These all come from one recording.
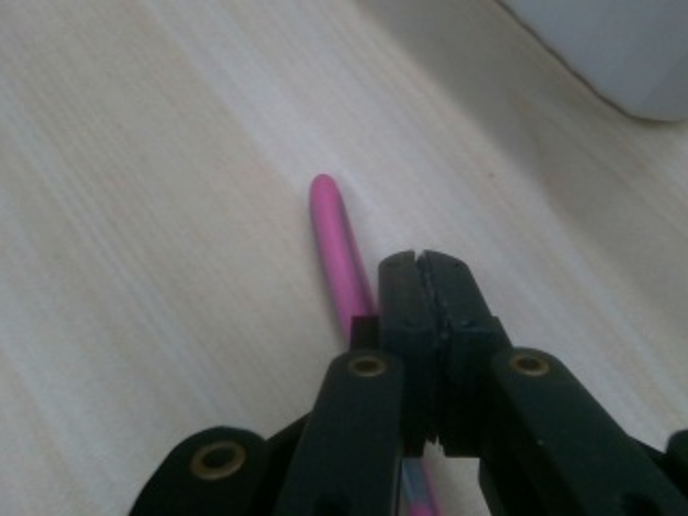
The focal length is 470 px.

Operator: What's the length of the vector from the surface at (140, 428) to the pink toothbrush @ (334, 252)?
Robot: 6.3 cm.
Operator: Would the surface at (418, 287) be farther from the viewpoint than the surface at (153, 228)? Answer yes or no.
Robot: No.
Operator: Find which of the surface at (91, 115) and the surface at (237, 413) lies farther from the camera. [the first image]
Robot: The surface at (91, 115).
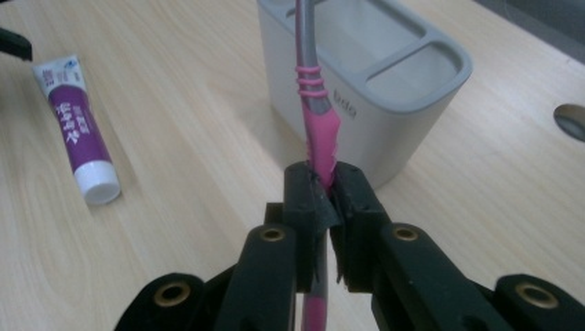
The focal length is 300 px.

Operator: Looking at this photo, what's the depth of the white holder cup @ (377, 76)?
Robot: 18.2 cm.
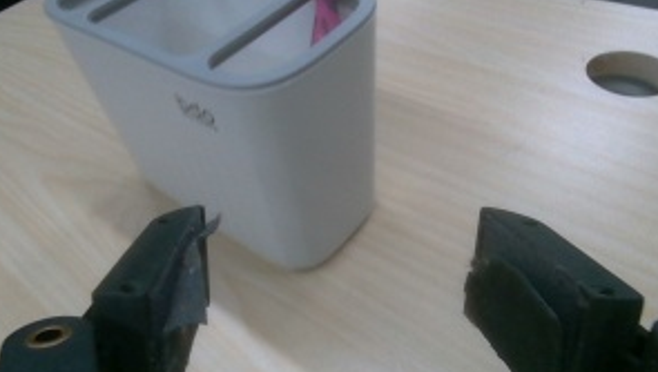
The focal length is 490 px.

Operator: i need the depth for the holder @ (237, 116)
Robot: 16.5 cm.
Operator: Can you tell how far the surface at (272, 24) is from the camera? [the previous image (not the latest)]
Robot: 20.6 cm.
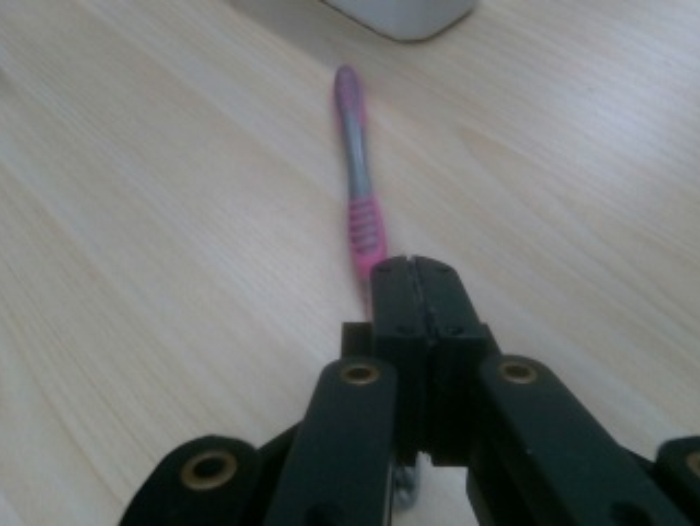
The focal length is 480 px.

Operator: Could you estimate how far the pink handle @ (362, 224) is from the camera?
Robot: 17.9 cm.
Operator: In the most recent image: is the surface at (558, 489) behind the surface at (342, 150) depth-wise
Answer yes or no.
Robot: No.
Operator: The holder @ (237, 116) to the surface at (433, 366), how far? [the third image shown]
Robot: 13.0 cm.
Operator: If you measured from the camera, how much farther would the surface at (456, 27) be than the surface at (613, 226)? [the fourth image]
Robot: 5.9 cm.
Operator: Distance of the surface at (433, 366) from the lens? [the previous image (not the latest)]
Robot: 20.3 cm.
